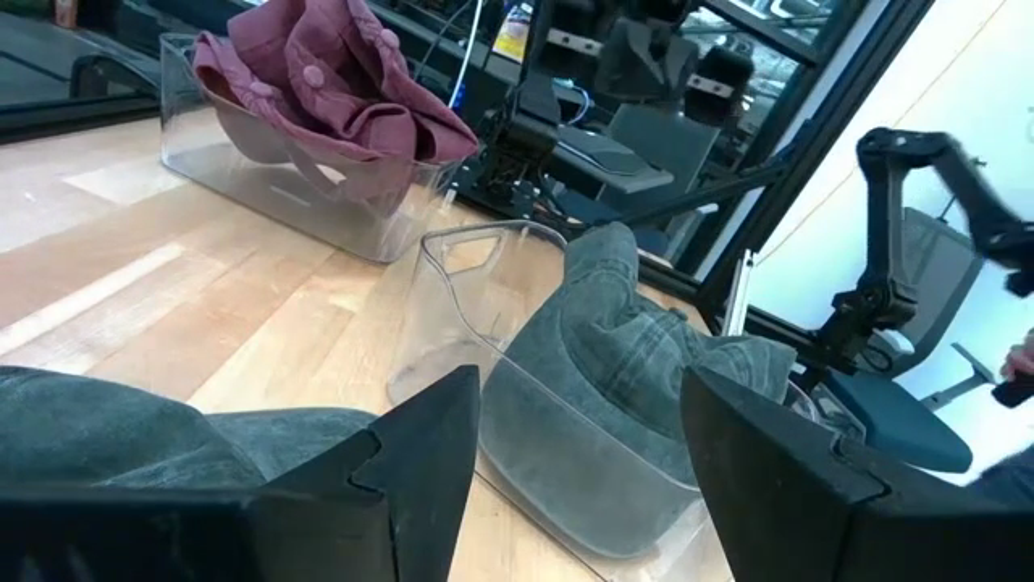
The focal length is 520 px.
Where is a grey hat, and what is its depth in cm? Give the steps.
Location: (608, 346)
Edge pixels: (534, 513), (681, 314)
Span in pixels = √((681 − 534)² + (513 − 314)²) = 247 px
Actual span ≈ 16.3 cm
Distance from the camera = focal length × actual span ÷ span in pixels = 520 × 16.3 ÷ 247 = 34.3 cm
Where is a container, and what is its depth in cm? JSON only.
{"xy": [364, 204], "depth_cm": 47.6}
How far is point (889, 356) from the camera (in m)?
0.824
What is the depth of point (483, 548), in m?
0.284
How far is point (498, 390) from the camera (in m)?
0.322
